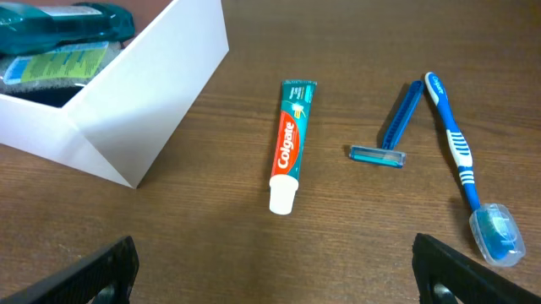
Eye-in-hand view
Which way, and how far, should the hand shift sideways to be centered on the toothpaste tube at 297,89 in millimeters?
Right 27 mm.
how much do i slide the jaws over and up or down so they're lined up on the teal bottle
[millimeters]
Left 196 mm, up 70 mm.
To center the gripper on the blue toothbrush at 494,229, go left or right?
Right.
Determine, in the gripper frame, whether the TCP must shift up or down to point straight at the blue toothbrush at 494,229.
Down.
